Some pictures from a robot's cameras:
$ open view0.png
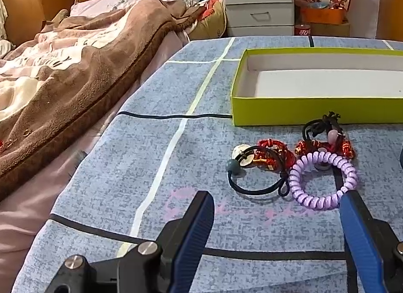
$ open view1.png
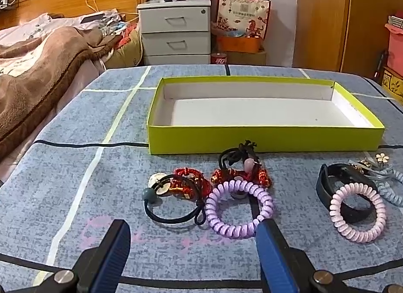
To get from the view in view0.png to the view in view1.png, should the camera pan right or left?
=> right
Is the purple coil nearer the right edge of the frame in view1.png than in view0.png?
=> no
